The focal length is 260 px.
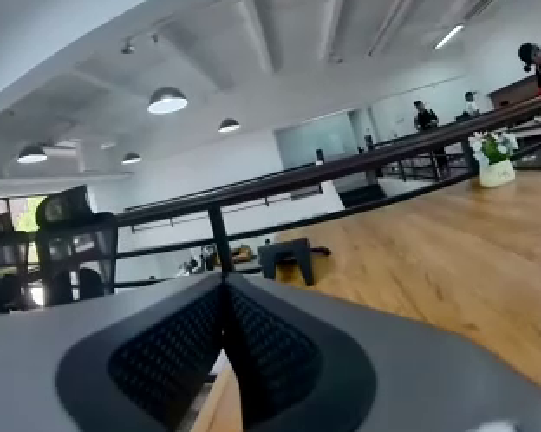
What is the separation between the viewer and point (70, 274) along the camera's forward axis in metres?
1.063

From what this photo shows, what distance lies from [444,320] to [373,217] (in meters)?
0.694

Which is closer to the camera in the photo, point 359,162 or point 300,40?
point 359,162

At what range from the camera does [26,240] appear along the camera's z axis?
1325mm

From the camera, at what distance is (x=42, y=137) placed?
3832 millimetres

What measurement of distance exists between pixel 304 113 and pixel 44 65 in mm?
5457

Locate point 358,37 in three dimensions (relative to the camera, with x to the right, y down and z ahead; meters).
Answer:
(2.014, -3.646, 4.711)

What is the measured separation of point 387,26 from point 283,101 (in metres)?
2.829

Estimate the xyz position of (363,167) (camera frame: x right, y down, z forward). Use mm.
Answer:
(434, -212, 1204)

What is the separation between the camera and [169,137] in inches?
239.54

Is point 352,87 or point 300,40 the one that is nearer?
point 300,40

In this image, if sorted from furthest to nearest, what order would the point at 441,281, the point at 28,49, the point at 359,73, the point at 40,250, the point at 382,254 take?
the point at 359,73 → the point at 28,49 → the point at 40,250 → the point at 382,254 → the point at 441,281

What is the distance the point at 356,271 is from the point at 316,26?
17.080ft

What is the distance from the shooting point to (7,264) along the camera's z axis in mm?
1351

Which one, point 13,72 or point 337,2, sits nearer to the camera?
point 13,72

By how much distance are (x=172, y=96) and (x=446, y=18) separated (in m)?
5.613

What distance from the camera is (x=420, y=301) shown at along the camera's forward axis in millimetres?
450

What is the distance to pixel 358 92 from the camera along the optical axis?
18.485 feet

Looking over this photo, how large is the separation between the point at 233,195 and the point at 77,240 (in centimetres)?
78.1

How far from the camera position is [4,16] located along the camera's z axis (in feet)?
3.699

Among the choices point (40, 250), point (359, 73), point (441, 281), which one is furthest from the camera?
point (359, 73)

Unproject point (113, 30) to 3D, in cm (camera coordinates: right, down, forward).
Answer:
(-101.2, -117.8, 123.1)

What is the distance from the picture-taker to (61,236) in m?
1.044
